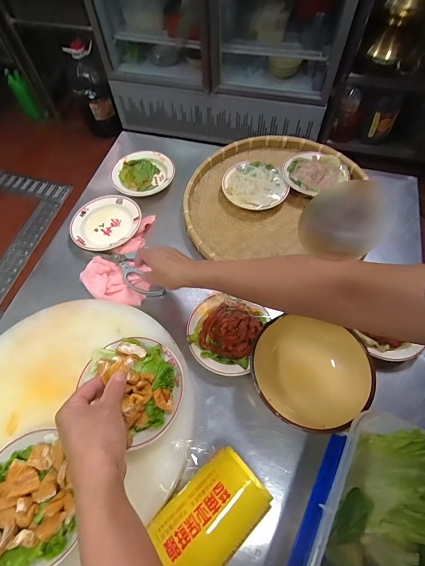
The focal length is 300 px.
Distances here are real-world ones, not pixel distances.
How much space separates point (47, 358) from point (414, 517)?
1.714 ft

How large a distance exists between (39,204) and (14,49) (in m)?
0.69

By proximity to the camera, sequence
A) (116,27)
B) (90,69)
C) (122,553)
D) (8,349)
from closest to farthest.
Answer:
(122,553)
(8,349)
(116,27)
(90,69)

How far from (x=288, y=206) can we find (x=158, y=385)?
0.47m

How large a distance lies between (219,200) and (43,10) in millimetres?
1236

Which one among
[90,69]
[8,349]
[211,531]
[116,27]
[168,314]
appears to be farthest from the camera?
[90,69]

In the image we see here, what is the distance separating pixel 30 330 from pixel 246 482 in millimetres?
384

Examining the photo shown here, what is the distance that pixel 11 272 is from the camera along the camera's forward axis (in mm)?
1454

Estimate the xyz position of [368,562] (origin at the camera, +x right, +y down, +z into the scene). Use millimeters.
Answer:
(194, 348, 379)

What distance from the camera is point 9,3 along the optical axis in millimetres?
1203

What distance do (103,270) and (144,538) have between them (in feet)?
1.47

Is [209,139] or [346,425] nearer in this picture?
[346,425]

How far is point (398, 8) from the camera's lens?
1.26 meters

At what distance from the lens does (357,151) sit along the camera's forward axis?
1.71m

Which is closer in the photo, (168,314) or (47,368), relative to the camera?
(47,368)

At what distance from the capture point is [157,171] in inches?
28.76

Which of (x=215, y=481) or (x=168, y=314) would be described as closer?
(x=215, y=481)

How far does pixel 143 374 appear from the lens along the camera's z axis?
0.43 meters

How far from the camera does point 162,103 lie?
1522 mm

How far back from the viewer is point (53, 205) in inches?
64.38

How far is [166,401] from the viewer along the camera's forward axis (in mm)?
413

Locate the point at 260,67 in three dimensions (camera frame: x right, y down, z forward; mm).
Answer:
(236, -1060, 1500)

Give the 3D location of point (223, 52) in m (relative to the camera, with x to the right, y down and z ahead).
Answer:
(0.055, -1.113, 1.468)
